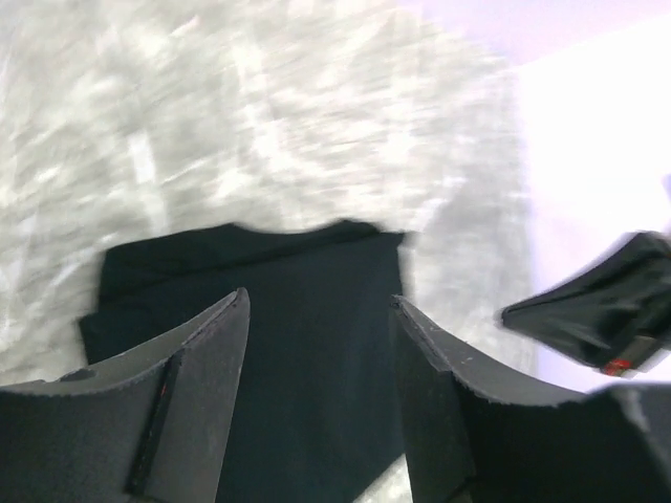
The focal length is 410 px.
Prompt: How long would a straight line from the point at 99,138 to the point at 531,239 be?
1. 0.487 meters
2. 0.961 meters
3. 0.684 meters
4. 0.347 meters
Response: 3

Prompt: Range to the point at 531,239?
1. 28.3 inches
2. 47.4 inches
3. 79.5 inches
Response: 1

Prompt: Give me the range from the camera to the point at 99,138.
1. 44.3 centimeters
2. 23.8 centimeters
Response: 2

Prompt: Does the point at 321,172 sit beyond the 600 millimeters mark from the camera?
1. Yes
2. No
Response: 2

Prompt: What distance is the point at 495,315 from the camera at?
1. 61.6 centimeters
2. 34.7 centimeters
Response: 1

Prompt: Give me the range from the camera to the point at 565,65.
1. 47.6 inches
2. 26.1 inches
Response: 2

